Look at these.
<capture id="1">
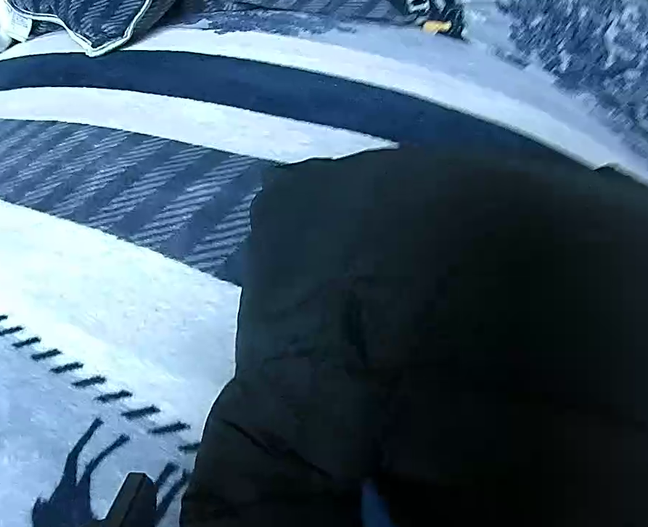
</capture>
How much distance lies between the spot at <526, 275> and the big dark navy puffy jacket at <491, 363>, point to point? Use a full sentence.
The straight-line distance between the spot at <526, 275> and the big dark navy puffy jacket at <491, 363> is 2.6 cm.
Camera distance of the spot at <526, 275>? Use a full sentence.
The estimated depth of the spot at <526, 275> from the camera is 11.3 cm.
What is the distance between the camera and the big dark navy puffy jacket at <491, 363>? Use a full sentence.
Seen from the camera, the big dark navy puffy jacket at <491, 363> lies at a depth of 10.6 cm.
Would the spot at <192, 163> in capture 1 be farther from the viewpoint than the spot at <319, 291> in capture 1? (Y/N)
Y
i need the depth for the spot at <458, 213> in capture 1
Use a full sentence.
The estimated depth of the spot at <458, 213> in capture 1 from the camera is 12.4 cm.
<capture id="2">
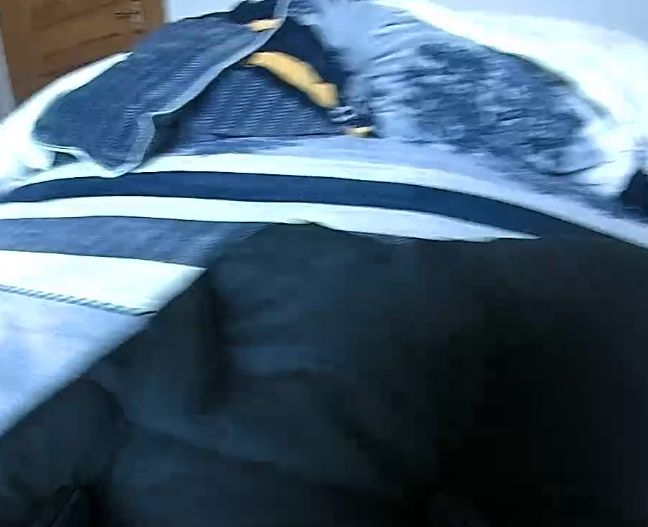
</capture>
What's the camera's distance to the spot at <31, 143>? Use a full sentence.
The camera is separated from the spot at <31, 143> by 76.9 cm.
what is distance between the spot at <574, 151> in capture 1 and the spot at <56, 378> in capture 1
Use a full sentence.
The vector from the spot at <574, 151> in capture 1 to the spot at <56, 378> in capture 1 has a length of 42.9 cm.
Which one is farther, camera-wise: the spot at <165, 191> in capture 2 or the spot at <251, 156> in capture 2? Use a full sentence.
For the spot at <165, 191> in capture 2 versus the spot at <251, 156> in capture 2, the deeper object is the spot at <251, 156> in capture 2.
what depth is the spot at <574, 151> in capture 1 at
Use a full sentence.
The scene depth at the spot at <574, 151> in capture 1 is 36.0 cm.
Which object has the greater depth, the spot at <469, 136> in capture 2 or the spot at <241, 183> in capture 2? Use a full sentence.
Of the pair the spot at <469, 136> in capture 2 and the spot at <241, 183> in capture 2, the one farther out is the spot at <469, 136> in capture 2.
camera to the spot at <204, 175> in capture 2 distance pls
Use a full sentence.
The scene depth at the spot at <204, 175> in capture 2 is 61.6 cm.
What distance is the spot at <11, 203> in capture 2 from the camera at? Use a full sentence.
The picture puts the spot at <11, 203> in capture 2 at a depth of 62.0 cm.
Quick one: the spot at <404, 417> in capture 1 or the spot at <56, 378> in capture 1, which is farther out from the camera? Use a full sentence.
Between the spot at <404, 417> in capture 1 and the spot at <56, 378> in capture 1, the one that lies farther from the camera is the spot at <56, 378> in capture 1.
